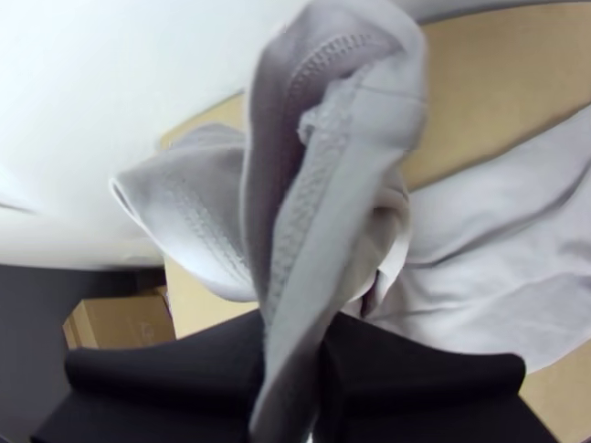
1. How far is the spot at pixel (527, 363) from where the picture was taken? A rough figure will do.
8 in
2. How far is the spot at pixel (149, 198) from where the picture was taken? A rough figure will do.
4 in
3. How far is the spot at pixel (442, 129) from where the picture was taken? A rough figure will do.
11 in
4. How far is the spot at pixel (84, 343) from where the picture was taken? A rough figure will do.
34 in
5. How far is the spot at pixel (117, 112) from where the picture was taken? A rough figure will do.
14 in
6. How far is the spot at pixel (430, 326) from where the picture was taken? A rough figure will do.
10 in
